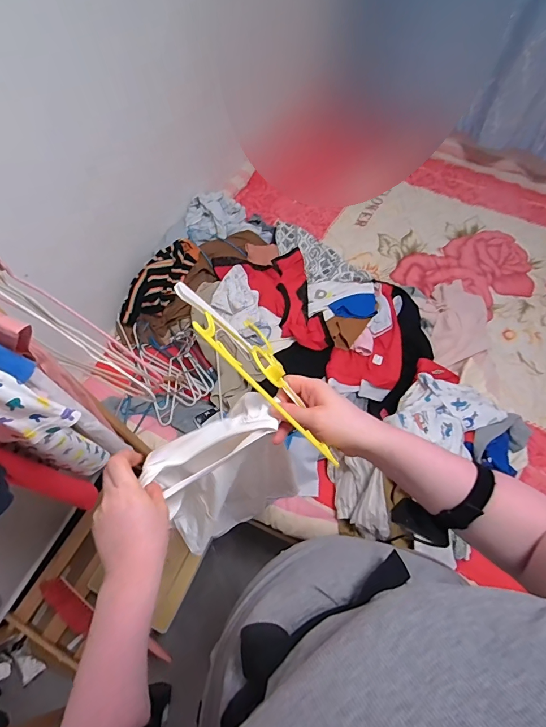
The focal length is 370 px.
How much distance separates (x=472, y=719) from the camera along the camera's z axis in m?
0.19

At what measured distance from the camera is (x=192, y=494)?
0.53m

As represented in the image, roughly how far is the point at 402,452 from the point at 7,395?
37.1 cm

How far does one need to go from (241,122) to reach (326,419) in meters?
1.46

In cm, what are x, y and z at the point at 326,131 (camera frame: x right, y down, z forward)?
(23.0, -99.0, 158.6)

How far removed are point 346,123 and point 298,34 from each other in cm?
36.9

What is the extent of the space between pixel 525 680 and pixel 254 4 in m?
1.72

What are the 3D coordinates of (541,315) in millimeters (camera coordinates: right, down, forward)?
(924, -165, 1281)

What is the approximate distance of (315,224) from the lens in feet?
4.96

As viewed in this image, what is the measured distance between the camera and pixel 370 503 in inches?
33.50

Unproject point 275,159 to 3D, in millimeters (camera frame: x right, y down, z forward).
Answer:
(11, -880, 1601)

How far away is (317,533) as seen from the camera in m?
0.93

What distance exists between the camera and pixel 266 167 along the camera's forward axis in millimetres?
1616

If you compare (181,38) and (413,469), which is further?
(181,38)

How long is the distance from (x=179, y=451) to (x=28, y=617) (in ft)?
3.67

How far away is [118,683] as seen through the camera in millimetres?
311

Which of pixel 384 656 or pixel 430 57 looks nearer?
pixel 384 656

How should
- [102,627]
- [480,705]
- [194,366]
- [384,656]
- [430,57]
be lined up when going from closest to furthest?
1. [480,705]
2. [384,656]
3. [102,627]
4. [194,366]
5. [430,57]

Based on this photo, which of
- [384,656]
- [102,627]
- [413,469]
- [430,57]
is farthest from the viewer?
[430,57]

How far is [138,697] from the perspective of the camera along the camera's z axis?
1.045ft

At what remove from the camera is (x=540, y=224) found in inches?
59.79

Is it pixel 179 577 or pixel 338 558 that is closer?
pixel 338 558

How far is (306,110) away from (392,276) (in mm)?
789
